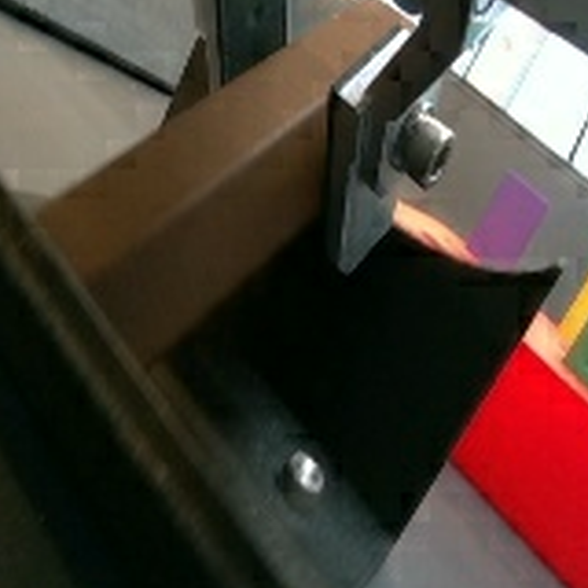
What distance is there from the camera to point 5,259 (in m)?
0.077

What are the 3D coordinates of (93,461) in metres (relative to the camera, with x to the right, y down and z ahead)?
(-0.029, 0.018, 0.083)

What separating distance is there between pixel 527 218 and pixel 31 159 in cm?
31.8

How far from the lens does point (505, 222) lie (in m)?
0.398

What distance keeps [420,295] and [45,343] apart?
0.100 metres

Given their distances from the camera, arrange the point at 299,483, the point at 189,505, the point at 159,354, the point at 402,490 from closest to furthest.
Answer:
the point at 189,505 → the point at 159,354 → the point at 299,483 → the point at 402,490

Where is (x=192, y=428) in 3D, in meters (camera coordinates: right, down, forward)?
(-0.023, 0.023, 0.132)

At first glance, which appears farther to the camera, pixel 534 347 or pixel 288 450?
pixel 534 347

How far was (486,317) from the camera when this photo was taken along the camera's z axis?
0.473 ft

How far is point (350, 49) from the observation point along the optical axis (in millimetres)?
134

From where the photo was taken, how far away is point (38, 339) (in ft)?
0.258

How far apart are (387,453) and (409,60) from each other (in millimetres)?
81

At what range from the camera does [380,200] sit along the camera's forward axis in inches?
5.18

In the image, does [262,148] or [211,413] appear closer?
[262,148]

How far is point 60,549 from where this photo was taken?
9.5 cm

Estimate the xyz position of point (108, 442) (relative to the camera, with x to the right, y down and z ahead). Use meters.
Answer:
(-0.024, 0.014, 0.073)

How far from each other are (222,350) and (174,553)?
0.325ft

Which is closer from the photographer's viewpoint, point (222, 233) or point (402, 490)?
point (222, 233)

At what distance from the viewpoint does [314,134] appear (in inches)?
4.93

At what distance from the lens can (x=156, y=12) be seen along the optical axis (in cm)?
41.6

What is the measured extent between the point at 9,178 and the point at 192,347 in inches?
2.93

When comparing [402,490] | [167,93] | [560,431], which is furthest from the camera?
[167,93]
